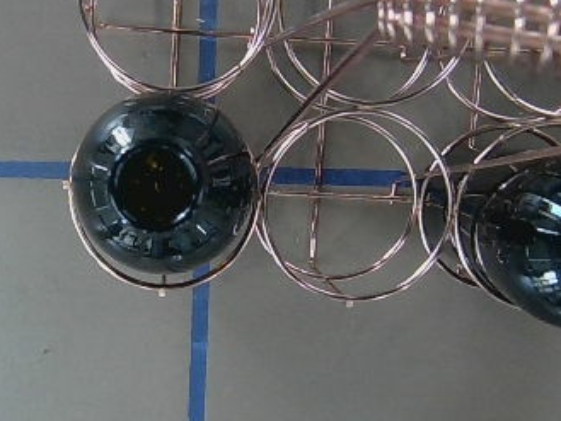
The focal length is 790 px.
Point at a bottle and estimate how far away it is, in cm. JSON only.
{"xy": [161, 176], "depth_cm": 20.9}
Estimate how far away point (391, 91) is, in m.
0.458
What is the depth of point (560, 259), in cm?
29.5
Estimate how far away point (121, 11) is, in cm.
45.1
